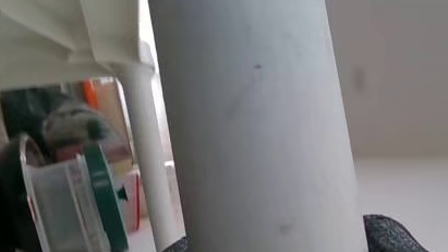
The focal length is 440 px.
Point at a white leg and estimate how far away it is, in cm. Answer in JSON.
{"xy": [253, 99], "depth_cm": 6.3}
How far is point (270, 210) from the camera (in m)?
0.064
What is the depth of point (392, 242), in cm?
7.3
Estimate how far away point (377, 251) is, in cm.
7.4
